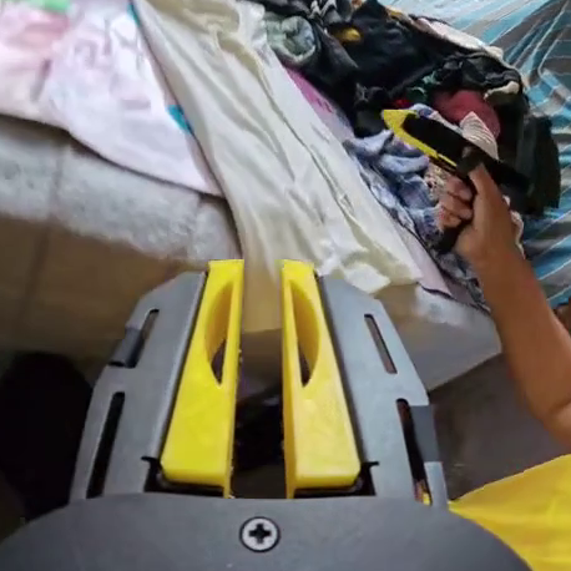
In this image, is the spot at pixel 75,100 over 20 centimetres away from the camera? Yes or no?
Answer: yes
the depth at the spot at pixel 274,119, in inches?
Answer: 24.3
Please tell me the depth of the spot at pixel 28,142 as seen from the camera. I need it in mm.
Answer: 234
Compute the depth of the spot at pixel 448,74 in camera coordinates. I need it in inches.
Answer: 47.2
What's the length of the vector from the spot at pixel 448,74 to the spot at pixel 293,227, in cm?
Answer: 127.3
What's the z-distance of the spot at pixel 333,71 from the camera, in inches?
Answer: 38.3
